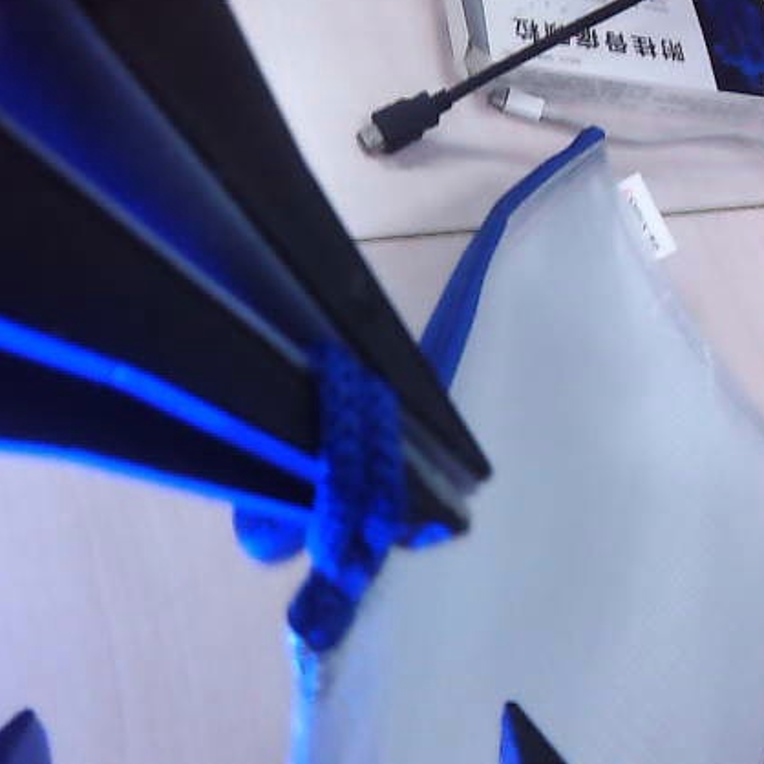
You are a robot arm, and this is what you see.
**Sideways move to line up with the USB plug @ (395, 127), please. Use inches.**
0.7in right

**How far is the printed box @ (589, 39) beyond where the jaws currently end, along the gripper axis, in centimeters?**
roughly 40.3cm

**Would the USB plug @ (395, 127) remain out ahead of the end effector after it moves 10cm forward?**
yes

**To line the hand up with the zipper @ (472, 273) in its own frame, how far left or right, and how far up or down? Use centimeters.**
5.4cm right, 6.9cm down

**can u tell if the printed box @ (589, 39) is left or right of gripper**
right

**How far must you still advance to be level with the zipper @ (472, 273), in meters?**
roughly 0.289m

